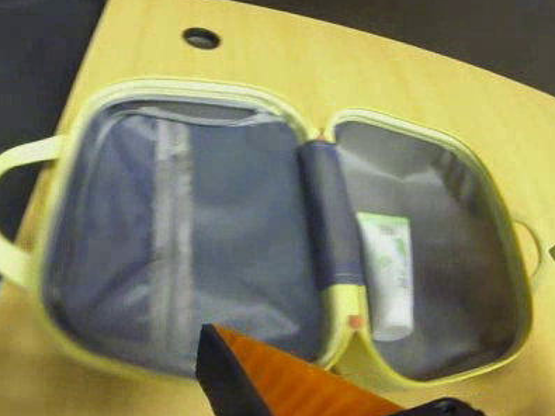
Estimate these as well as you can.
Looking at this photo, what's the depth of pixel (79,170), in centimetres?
about 34.3 centimetres
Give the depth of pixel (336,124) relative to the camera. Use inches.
about 18.5 inches
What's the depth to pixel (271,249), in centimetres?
about 37.9 centimetres
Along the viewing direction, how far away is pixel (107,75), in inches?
about 19.6 inches
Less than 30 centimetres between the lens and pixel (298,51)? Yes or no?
no
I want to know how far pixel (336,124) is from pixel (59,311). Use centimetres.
about 33.6 centimetres
